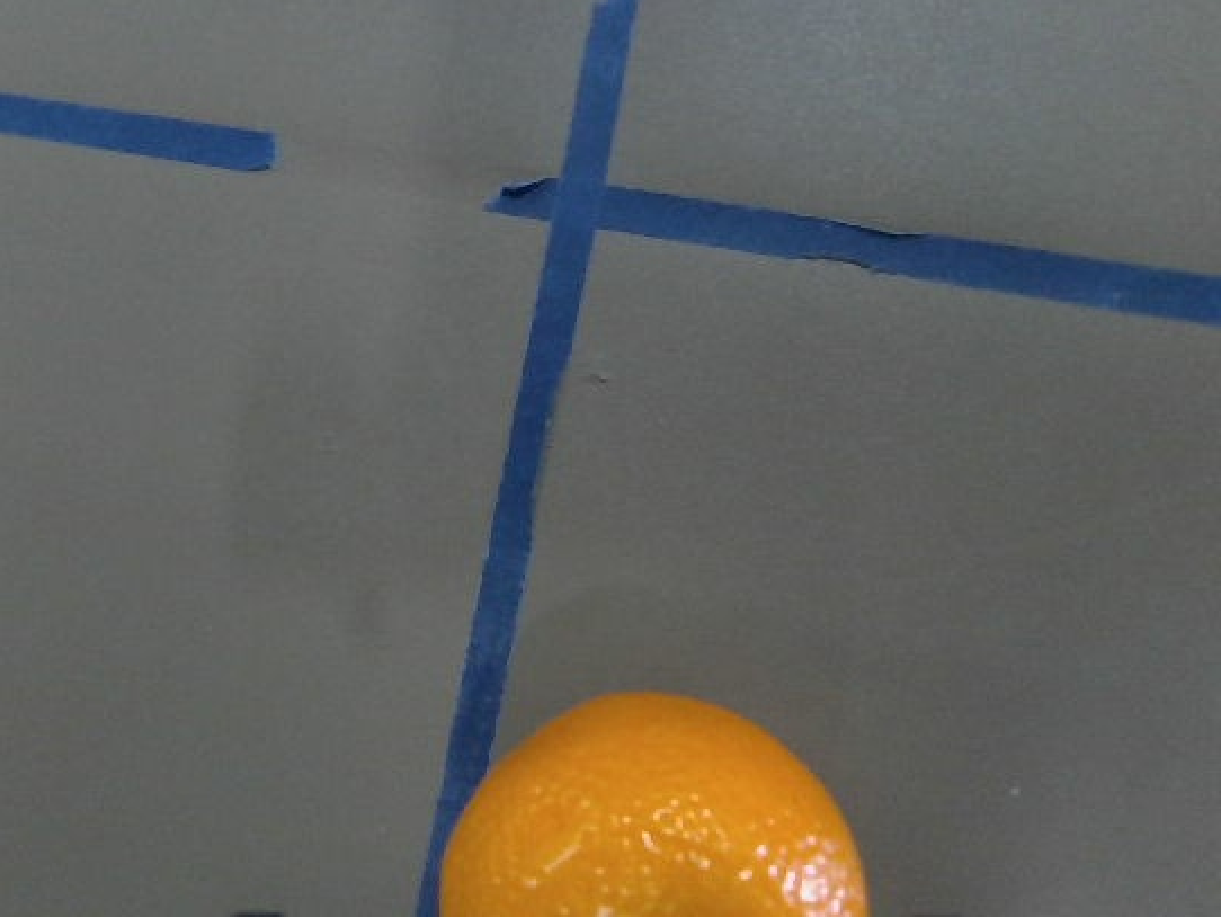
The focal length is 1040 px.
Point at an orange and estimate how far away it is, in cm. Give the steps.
Position in the image: (647, 805)
Edges: (469, 805), (834, 805)
Apparent size = 834 − 469 = 365 px
Physical size ≈ 6.8 cm
Depth = focal length × physical size ÷ apparent size = 1040 × 6.8 ÷ 365 = 19.4 cm
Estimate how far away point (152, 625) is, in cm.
24.2
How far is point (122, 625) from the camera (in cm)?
24.4
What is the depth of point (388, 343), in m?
0.237
